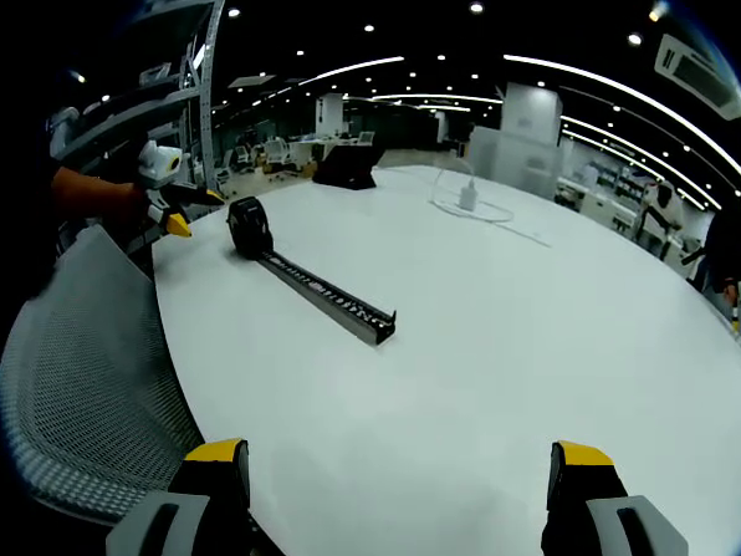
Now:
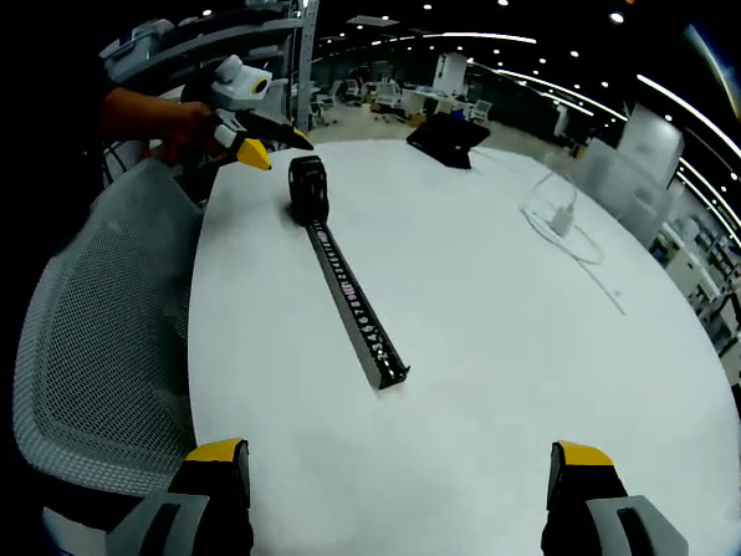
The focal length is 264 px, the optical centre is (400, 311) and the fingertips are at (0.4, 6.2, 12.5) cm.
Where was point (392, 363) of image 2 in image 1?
[378, 319]
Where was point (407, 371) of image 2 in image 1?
[393, 319]
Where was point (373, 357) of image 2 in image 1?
[360, 322]
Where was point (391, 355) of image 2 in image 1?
[374, 314]
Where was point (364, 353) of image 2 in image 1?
[351, 323]
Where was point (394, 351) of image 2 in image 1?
[376, 310]
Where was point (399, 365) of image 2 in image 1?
[385, 317]
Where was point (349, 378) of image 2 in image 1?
[343, 349]
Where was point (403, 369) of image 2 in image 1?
[390, 318]
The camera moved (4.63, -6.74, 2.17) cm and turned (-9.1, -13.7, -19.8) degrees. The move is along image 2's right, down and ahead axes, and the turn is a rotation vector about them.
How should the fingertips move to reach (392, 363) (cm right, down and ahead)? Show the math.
Match in image 1: (378, 319)
Lens distortion: small
With the camera's turn undone = (378, 319) rotated by (9.1, 13.7, 19.8) degrees = (446, 280)
Parallax in y = 280 − 363 = -83 px
Pixels from centre = 280 − 311 = -31 px
Depth = (focal length × move down − pixels from centre × move ahead) / parallax = (264 × (-6.74) − (-31) × 2.17) / (-83) = (-1779.36 − (-67.27)) / (-83) = -1712.09 / (-83) = 20.6 cm
Right of the camera = (x − centre x) × depth / focal length = (392 − 400) × 20.6 / 264 = -0.6 cm
Down from the camera = (y − centre y) × depth / focal length = (363 − 311) × 20.6 / 264 = 4.1 cm
Offset = (right, down, depth) − fingertips = (-0.6, 4.1, 20.6) − (0.4, 6.2, 12.5) = (-1.0, -2.1, 8.1) cm
Is that point where the fingertips would close? no
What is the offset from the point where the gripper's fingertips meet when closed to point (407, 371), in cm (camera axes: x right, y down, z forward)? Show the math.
Match in image 1: (393, 319)
Lens distortion: small
With the camera's turn undone = (393, 319) rotated by (9.1, 13.7, 19.8) degrees = (461, 285)
Parallax in y = 285 − 371 = -86 px
Pixels from centre = 285 − 311 = -26 px
Depth = (focal length × move down − pixels from centre × move ahead) / parallax = (264 × (-6.74) − (-26) × 2.17) / (-86) = (-1779.36 − (-56.42)) / (-86) = -1722.94 / (-86) = 20.0 cm
Right of the camera = (x − centre x) × depth / focal length = (407 − 400) × 20.0 / 264 = 0.5 cm
Down from the camera = (y − centre y) × depth / focal length = (371 − 311) × 20.0 / 264 = 4.5 cm
Offset = (right, down, depth) − fingertips = (0.5, 4.5, 20.0) − (0.4, 6.2, 12.5) = (0.1, -1.7, 7.5) cm
Is that point where the fingertips would close? no
